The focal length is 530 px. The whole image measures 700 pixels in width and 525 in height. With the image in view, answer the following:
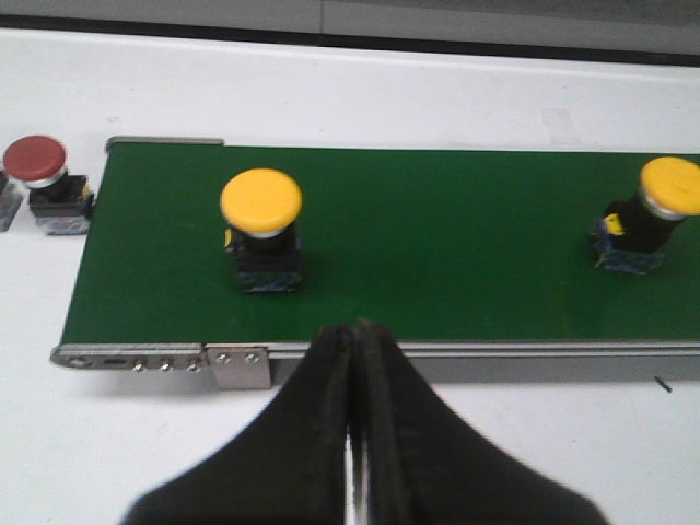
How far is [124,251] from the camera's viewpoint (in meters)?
0.322

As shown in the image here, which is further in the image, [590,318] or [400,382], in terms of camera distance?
[590,318]

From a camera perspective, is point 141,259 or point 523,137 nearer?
point 141,259

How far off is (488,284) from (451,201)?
65mm

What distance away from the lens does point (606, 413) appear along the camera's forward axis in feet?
1.188

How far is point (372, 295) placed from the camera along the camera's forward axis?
0.318 m

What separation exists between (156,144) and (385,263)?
0.178 m

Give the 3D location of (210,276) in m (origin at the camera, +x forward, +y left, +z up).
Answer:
(0.317, 0.083, -0.022)

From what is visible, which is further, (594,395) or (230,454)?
(594,395)

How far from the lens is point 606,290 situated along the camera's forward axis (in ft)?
1.089

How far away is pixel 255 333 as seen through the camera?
0.299m

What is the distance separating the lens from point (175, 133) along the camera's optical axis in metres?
0.466

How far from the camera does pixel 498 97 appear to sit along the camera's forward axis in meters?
0.527

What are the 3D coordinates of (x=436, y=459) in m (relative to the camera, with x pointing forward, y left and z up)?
(0.068, -0.011, -0.028)

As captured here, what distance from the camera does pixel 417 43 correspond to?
0.557 metres

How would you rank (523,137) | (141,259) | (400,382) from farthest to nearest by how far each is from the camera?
(523,137)
(141,259)
(400,382)

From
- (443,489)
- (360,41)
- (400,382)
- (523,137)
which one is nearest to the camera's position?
(443,489)

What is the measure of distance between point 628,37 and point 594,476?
1.430ft

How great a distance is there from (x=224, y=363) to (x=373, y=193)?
5.71 inches

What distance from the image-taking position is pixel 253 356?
300mm

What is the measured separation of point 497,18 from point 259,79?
0.792ft

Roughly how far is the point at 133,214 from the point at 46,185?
0.071 metres

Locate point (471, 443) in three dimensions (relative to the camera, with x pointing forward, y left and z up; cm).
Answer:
(7.3, -1.6, -2.8)
